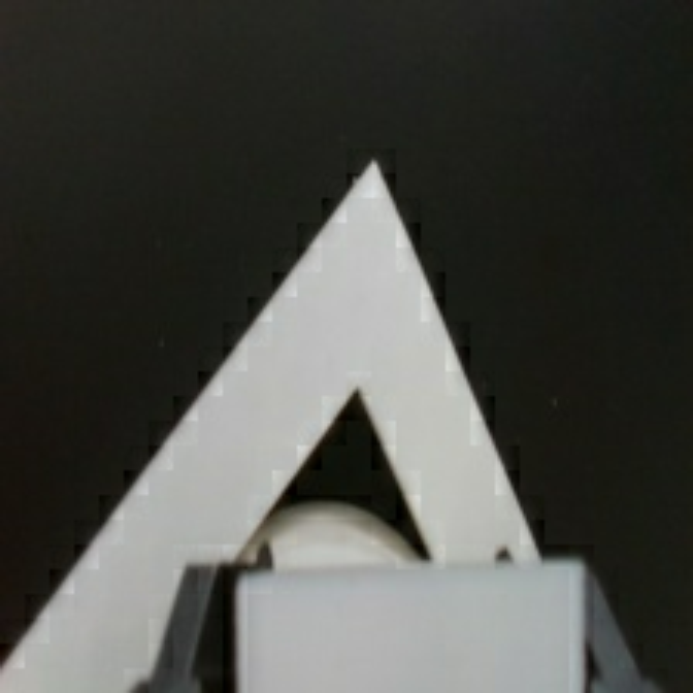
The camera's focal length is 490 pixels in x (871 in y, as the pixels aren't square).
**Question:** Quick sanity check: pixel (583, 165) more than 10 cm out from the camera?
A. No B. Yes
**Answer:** B

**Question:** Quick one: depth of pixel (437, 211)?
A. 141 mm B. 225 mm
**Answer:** A

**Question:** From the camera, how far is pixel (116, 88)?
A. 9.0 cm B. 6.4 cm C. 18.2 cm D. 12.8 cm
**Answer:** D

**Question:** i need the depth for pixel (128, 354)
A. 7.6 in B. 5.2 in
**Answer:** B

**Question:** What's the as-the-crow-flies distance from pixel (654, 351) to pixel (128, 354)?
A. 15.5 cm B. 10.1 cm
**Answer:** A

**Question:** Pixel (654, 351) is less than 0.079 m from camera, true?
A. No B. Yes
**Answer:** A

